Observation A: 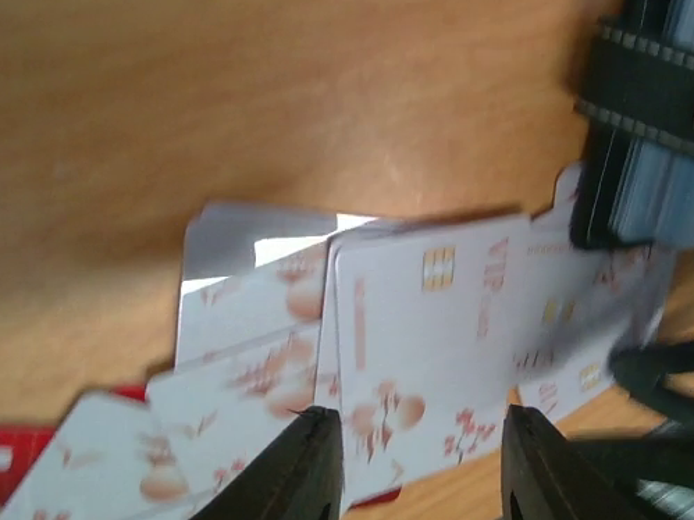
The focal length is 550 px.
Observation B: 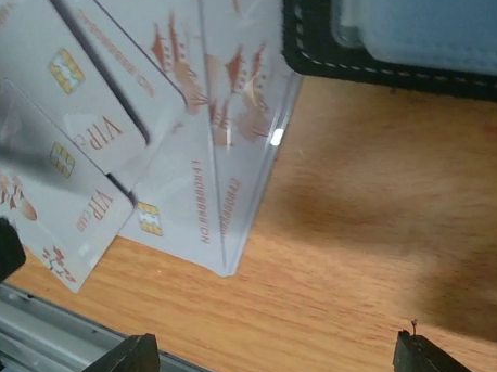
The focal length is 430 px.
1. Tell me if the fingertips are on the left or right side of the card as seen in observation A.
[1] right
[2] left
1
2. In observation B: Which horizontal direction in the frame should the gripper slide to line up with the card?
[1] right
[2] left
2
